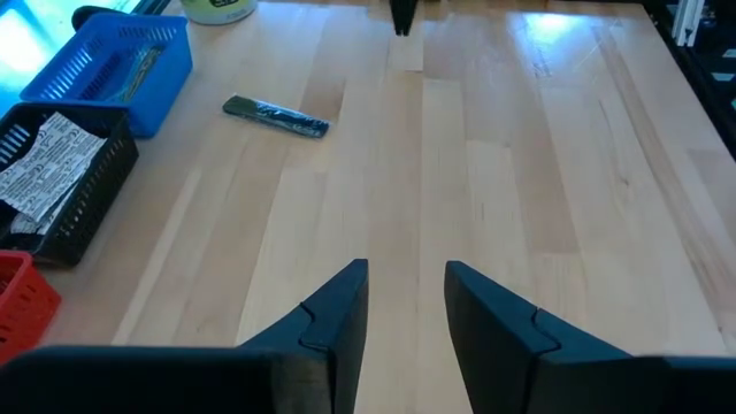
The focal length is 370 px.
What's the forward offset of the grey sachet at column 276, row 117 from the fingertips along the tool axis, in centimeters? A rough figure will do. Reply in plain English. The forward offset of the grey sachet at column 276, row 117 from the gripper's fingertips along the tool axis is 33 centimeters.
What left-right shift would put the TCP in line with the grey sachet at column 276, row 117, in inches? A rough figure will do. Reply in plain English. The horizontal offset in the image from the tool tip to the grey sachet at column 276, row 117 is 5 inches to the left.
